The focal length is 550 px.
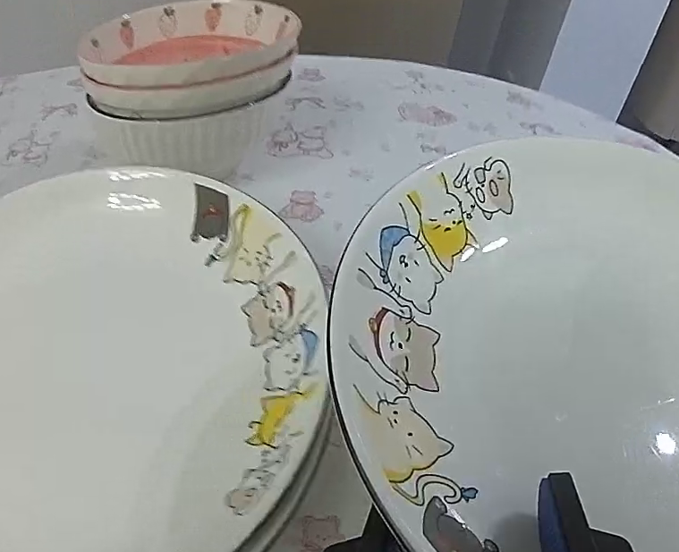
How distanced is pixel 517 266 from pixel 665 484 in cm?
8.6

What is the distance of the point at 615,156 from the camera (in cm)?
19.2

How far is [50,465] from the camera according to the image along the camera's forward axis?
0.571ft

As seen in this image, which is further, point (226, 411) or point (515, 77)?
point (515, 77)

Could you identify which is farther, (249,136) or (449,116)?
(449,116)

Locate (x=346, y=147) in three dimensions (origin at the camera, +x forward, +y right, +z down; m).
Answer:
(0.362, 0.002, -0.086)

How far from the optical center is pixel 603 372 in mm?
152

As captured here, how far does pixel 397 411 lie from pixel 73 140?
0.337m

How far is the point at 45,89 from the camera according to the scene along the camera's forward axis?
1.380 ft

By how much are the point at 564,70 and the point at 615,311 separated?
48.01 inches

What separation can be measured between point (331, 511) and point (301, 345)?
5.8 cm

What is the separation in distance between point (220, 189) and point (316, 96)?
0.206 meters

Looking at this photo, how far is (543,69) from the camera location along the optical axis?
3.950 ft

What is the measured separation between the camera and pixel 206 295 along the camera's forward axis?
0.230m

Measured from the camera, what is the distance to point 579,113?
0.464 m

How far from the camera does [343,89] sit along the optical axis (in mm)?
432

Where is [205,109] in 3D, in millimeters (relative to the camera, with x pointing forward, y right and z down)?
(253, -67, -80)

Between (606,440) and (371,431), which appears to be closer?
(371,431)

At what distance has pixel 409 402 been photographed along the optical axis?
5.14 inches

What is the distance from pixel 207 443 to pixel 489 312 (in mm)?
106

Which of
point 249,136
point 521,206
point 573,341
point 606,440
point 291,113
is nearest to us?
point 606,440

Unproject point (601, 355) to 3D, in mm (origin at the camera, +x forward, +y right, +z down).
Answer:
(156, 81, 24)

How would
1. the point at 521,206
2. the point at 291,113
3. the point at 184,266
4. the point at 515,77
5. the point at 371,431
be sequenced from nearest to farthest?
the point at 371,431, the point at 521,206, the point at 184,266, the point at 291,113, the point at 515,77
